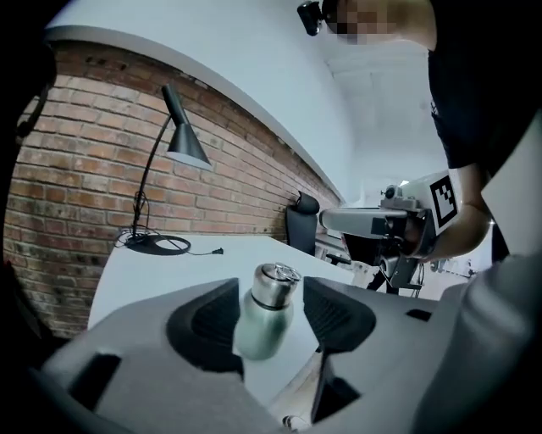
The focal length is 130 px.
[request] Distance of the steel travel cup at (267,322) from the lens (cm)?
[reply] I'd say 11.5 cm.
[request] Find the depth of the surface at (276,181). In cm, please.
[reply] 91.3 cm.
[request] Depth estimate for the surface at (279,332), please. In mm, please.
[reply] 125 mm from the camera.
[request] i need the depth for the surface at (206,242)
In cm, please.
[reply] Maybe 50.7 cm.
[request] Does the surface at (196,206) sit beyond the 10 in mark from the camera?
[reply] Yes
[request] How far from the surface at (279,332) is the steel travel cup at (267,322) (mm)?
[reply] Straight line: 33 mm.
